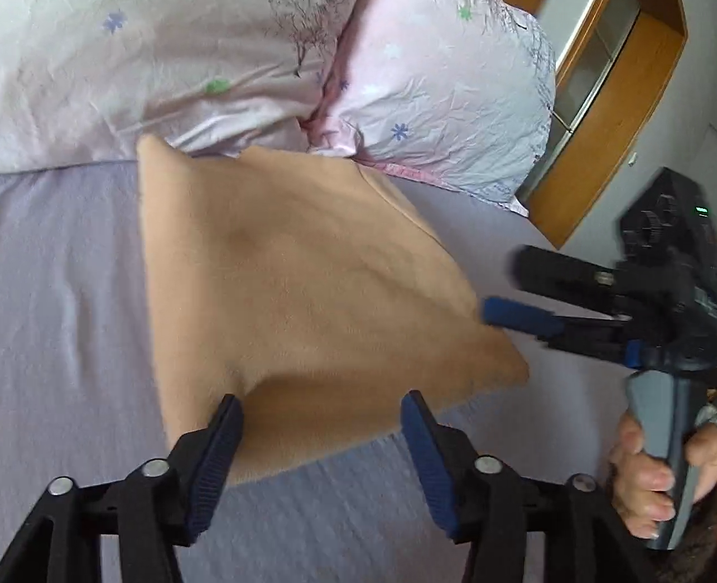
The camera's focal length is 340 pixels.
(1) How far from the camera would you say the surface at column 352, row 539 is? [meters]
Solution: Looking through the camera, the surface at column 352, row 539 is about 0.124 meters away.
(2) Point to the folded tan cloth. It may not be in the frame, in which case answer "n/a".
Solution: column 302, row 307
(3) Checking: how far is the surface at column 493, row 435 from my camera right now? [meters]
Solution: In camera coordinates, the surface at column 493, row 435 has a depth of 0.209 meters.
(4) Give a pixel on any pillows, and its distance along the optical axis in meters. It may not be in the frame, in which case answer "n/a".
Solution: column 156, row 49, 0.189 meters
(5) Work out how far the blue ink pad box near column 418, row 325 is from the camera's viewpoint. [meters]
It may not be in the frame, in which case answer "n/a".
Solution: n/a
